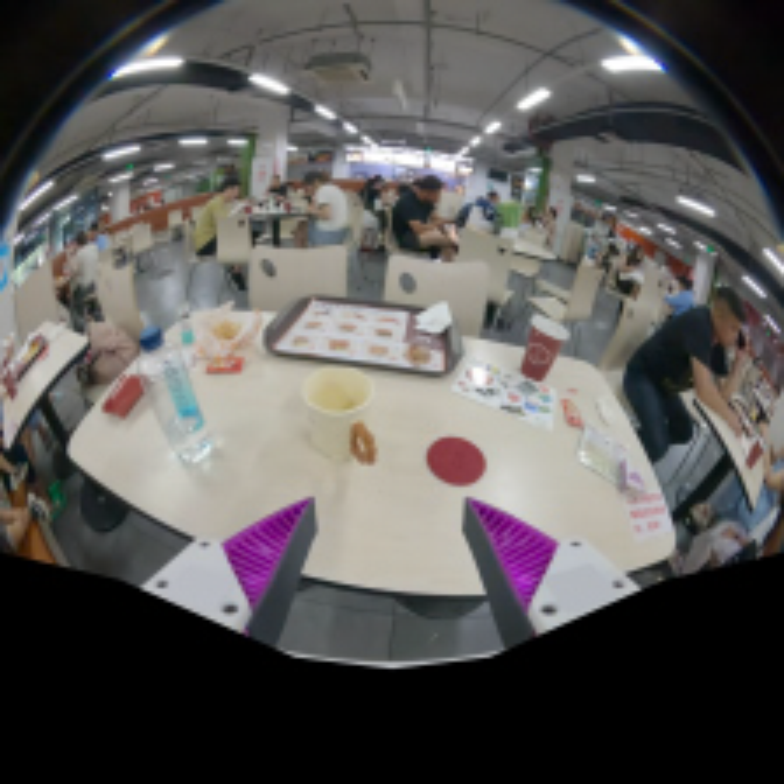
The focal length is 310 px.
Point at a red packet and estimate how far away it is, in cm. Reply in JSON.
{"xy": [236, 362], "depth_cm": 55.6}
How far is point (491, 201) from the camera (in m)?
3.884
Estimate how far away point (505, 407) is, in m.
0.547
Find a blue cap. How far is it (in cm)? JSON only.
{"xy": [152, 337], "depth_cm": 26.0}
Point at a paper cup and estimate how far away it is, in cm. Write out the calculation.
Location: (337, 397)
Opposite edges: (339, 369), (339, 460)
Apparent size = 460 − 369 = 91 px
True size ≈ 12.5 cm
Distance from the camera = focal length × true size ÷ apparent size = 310 × 12.5 ÷ 91 = 42.6 cm
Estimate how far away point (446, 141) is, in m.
5.505
